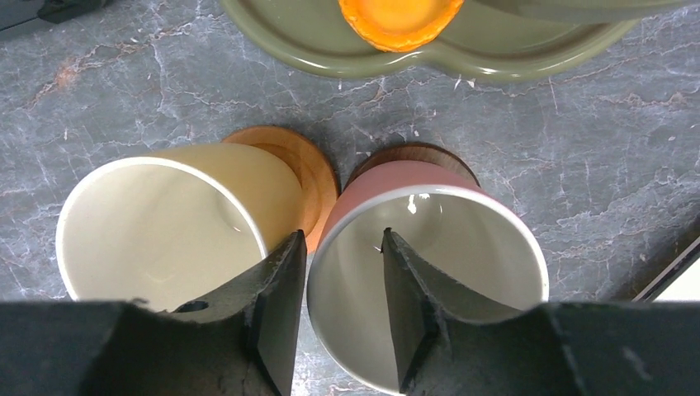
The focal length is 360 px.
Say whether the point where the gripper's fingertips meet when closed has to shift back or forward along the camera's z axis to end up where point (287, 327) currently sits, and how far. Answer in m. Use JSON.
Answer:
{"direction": "back", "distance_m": 0.051}

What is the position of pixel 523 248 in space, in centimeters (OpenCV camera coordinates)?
(6.1, 1.7, 12.3)

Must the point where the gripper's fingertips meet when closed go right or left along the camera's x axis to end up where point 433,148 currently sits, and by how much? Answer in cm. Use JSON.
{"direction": "right", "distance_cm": 5.3}

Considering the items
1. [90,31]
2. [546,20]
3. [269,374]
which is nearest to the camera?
[269,374]

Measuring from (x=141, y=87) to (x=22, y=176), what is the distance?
10.9cm

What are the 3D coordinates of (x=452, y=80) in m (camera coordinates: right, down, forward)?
(0.061, -0.069, 0.206)

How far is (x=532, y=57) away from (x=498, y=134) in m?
0.044

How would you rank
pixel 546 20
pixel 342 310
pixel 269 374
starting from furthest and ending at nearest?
pixel 546 20, pixel 342 310, pixel 269 374

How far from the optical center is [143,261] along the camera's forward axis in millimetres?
149

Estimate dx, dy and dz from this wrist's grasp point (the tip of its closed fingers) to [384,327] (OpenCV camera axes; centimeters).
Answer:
(1.8, 4.0, 1.0)

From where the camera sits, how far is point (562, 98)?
0.670 ft

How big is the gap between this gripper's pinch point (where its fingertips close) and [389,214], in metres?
0.069

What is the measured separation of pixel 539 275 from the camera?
0.405 ft

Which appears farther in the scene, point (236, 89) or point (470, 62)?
point (236, 89)

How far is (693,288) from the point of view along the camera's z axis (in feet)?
0.735

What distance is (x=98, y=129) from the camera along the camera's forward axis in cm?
22.7

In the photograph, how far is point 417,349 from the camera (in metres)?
0.076

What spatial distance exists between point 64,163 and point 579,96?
32.5cm

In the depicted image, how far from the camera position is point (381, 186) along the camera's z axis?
0.122 m

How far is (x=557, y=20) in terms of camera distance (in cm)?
18.9

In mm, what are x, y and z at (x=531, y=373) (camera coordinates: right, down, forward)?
(19, 18, 36)

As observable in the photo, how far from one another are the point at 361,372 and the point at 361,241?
8.1cm

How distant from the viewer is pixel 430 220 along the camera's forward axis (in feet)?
0.686

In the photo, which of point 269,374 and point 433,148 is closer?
point 269,374

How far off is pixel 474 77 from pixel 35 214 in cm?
30.1

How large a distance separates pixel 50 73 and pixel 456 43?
0.806 feet
